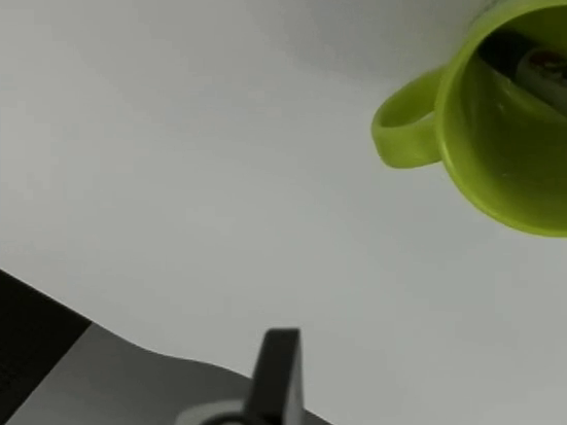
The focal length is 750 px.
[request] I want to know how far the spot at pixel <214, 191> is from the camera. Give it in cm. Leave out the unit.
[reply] 42.7
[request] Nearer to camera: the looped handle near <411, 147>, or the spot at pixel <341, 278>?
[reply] looped handle near <411, 147>
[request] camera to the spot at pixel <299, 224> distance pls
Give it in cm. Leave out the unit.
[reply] 41.9
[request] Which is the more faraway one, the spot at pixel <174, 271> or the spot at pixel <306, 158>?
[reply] spot at pixel <174, 271>
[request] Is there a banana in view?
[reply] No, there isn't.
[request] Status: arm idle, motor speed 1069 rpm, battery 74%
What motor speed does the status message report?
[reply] 1069 rpm
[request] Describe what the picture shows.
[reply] A green mug with a marker-like object inside it sits on a pale surface, with part of a dark gripper blurred at the bottom edge.
